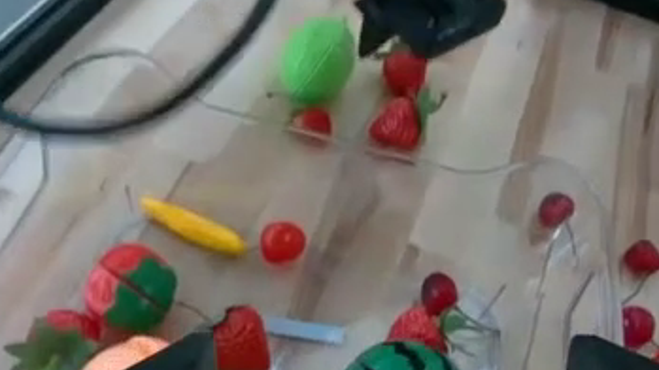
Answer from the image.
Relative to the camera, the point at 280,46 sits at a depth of 469mm.
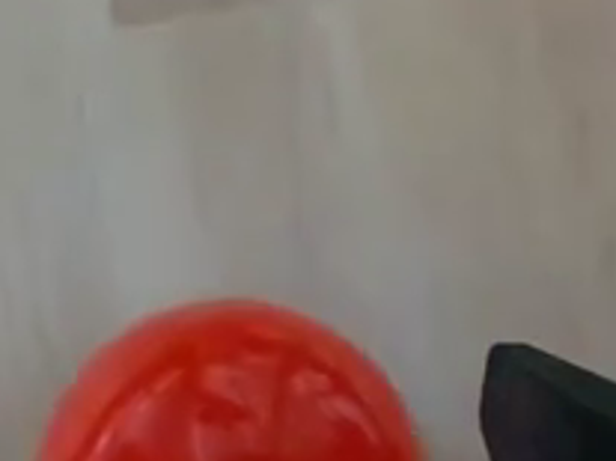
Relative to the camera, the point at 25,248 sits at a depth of 165mm.
